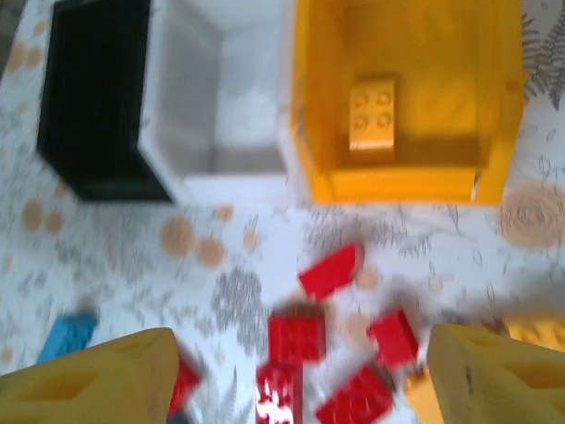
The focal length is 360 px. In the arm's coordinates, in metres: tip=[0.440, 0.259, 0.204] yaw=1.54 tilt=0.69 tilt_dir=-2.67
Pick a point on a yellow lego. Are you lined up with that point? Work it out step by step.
Yellow lego: pixel (371, 98)
Spot straight below the gripper: (394, 288)
Gap right in the picture ~ -0.006 m
Gap up in the picture ~ 0.137 m
Picture right, in the arm's axes = (cos(yaw), sin(yaw)) = (cos(1.54), sin(1.54)) = (0.031, 1.000)
Picture up, in the arm's axes = (-sin(yaw), cos(yaw)) = (-1.000, 0.031)
Move = gap right * picture right + gap up * picture up = -0.006 * (0.031, 1.000) + 0.137 * (-1.000, 0.031) = (-0.137, -0.002) m
New position = tip + move = (0.440, 0.259) + (-0.137, -0.002) = (0.303, 0.257) m
Distance to move = sqrt((-0.137)**2 + (-0.002)**2) = 0.137 m
Lined up (within 0.02 m)? 0.137 >= 0.02, so no
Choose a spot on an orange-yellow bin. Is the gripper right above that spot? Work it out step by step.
Orange-yellow bin: pixel (442, 37)
Spot straight below the gripper: (394, 288)
Gap right in the picture ~ 0.046 m
Gap up in the picture ~ 0.183 m
Picture right, in the arm's axes = (cos(yaw), sin(yaw)) = (cos(1.54), sin(1.54)) = (0.031, 1.000)
Picture up, in the arm's axes = (-sin(yaw), cos(yaw)) = (-1.000, 0.031)
Move = gap right * picture right + gap up * picture up = 0.046 * (0.031, 1.000) + 0.183 * (-1.000, 0.031) = (-0.182, 0.052) m
New position = tip + move = (0.440, 0.259) + (-0.182, 0.052) = (0.258, 0.311) m
Distance to move = sqrt((-0.182)**2 + 0.052**2) = 0.189 m
Lined up (within 0.02 m)? 0.189 >= 0.02, so no
